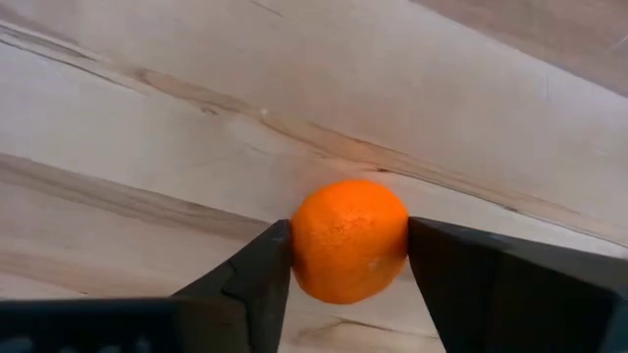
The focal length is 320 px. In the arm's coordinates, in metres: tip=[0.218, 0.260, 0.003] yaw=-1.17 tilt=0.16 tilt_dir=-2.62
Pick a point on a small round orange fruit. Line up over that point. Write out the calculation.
Small round orange fruit: at (348, 240)
Where the gripper would land: (350, 231)
Gap right in the image ≈ -0.002 m
Gap up in the image ≈ 0.006 m (measured parallel to the ground, though from here the point appears below the landing spot)
Image right, in the arm's axes = (cos(yaw), sin(yaw)) = (cos(-1.17), sin(-1.17)) = (0.390, -0.921)
Image up, in the arm's axes = (-sin(yaw), cos(yaw)) = (0.921, 0.390)
Move = gap right * image right + gap up * image up = -0.002 * (0.390, -0.921) + 0.006 * (0.921, 0.390) = (0.005, 0.004) m
Target = tip + move = (0.218, 0.260) + (0.005, 0.004) = (0.223, 0.264) m
Distance to move = sqrt(0.005^2 + 0.004^2) = 0.006 m
Already lined up (within 0.02 m)? 0.006 < 0.02, so yes
